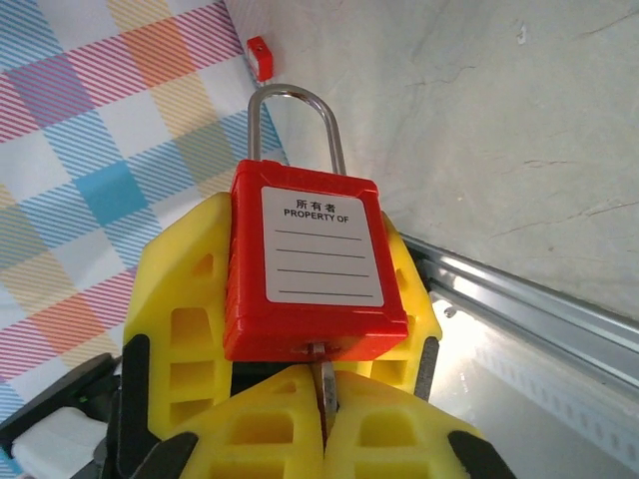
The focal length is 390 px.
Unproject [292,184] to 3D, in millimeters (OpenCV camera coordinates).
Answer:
(-5, -14, 95)

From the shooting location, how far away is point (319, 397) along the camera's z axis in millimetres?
77

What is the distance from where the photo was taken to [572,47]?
0.18m

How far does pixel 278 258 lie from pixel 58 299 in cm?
74.0

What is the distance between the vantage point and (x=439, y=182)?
0.32 meters

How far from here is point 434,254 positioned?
0.39 metres

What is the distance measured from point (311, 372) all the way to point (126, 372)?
43 millimetres

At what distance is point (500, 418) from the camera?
0.42 meters

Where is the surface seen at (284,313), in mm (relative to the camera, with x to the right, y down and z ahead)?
(-6, 14, 77)

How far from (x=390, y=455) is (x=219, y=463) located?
26 millimetres

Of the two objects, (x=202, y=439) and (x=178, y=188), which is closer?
(x=202, y=439)

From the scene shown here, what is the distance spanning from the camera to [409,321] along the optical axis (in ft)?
0.36

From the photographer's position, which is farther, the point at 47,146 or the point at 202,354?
the point at 47,146

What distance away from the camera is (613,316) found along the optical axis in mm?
231

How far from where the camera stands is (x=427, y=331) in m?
0.11

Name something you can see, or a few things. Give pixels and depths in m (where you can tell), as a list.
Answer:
- white label [319, 300]: 0.081 m
- tiny silvery metal key [324, 383]: 0.079 m
- steel shackle [322, 108]
- grey desk [499, 120]: 0.238 m

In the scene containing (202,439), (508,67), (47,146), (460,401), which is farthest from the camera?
(47,146)

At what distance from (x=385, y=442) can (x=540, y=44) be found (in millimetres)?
207
